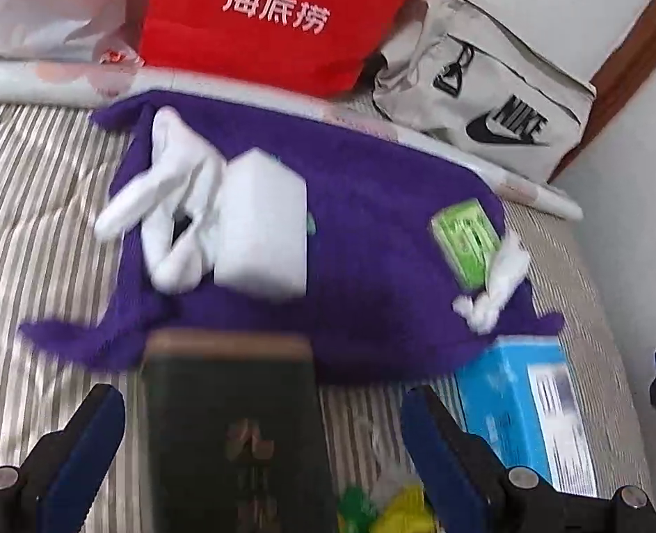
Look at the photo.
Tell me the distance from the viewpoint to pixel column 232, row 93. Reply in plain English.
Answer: The depth is 12.6 inches.
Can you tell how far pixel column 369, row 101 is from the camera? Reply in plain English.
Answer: The depth is 19.4 inches.
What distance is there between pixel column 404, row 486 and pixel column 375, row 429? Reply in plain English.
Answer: That's roughly 1.7 inches.
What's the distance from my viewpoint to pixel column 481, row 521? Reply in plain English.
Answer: Maybe 2.7 inches.
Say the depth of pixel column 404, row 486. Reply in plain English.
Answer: 9.8 inches, roughly.
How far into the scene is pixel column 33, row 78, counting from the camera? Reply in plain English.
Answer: It's 9.7 inches away.
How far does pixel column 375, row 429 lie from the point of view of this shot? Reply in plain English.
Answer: Looks like 10.3 inches.
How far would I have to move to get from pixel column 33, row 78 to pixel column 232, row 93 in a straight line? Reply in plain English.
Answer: I get 6.4 inches.
